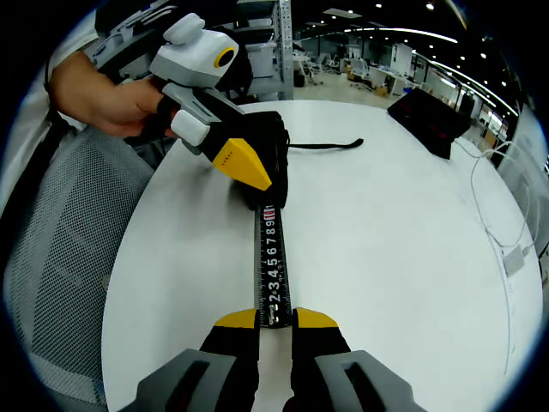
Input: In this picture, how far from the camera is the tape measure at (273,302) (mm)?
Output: About 114 millimeters
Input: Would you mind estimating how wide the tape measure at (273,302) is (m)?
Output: About 0.022 meters
